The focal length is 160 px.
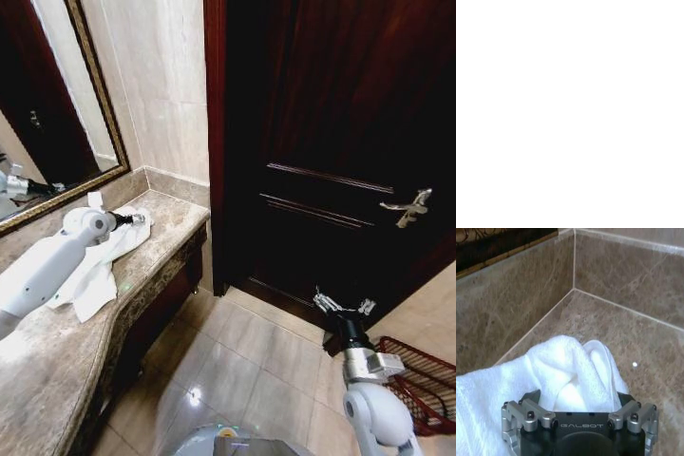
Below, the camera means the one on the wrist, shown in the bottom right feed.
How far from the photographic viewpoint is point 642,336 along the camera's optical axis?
0.343 meters

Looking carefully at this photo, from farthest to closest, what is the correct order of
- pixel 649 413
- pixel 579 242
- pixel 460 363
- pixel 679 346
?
pixel 579 242 → pixel 679 346 → pixel 460 363 → pixel 649 413

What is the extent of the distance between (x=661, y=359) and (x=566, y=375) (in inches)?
8.46

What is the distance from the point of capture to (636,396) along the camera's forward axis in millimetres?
252

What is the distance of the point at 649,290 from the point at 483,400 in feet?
1.196

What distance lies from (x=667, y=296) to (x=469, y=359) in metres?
0.399

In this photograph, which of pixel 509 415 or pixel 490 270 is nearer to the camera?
pixel 509 415

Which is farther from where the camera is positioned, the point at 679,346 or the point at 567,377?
the point at 679,346

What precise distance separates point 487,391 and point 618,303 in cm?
34.7

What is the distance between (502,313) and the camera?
26.8cm

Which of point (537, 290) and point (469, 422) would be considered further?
point (537, 290)

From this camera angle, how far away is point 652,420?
0.489 ft

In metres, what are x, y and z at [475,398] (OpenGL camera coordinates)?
(-0.095, -0.043, -0.155)

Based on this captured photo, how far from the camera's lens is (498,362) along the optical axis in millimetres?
287

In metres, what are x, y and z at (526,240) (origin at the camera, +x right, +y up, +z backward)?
(-0.075, 0.132, -0.271)

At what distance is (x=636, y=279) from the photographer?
366mm

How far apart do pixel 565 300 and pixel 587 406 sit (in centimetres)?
29.3

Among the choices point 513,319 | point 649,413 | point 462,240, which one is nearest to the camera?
point 649,413

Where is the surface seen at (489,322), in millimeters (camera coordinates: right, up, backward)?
(-130, 23, -250)

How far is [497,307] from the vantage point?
25.7cm

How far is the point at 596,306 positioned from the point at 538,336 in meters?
0.166

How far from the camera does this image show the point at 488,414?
154 millimetres

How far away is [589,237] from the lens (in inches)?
15.21
